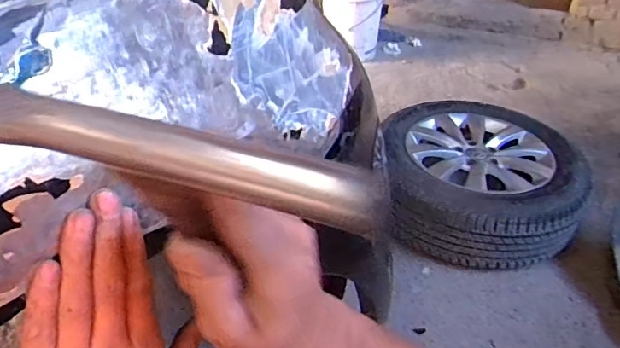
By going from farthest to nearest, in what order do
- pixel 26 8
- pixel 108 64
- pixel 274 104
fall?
pixel 274 104 > pixel 108 64 > pixel 26 8

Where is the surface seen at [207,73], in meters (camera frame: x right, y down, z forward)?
(-0.069, -0.068, 0.336)

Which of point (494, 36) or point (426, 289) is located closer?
point (426, 289)

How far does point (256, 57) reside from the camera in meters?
0.38

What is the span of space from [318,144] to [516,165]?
1182mm

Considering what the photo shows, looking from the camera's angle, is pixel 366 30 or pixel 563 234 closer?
pixel 563 234

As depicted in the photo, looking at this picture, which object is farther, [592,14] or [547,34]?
[547,34]

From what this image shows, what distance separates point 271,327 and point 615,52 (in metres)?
2.63

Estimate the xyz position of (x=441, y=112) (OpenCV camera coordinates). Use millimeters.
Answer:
(444, -210, 1683)

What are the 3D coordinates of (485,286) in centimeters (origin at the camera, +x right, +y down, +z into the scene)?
(47.3, 30.3, 134.1)

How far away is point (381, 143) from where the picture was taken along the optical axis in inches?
57.42

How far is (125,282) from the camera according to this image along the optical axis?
27.4cm

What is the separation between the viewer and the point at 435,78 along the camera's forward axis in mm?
2310

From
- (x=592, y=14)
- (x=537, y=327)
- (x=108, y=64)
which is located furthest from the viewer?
(x=592, y=14)

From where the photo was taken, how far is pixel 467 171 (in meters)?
1.45

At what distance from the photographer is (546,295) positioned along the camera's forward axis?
1332 millimetres

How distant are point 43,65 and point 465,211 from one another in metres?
1.15

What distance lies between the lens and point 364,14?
92.52 inches

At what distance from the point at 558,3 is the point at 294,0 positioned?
2.28m

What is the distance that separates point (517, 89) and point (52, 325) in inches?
86.51

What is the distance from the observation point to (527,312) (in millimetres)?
1297

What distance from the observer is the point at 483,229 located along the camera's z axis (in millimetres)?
1272

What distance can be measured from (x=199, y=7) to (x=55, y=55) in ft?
0.36
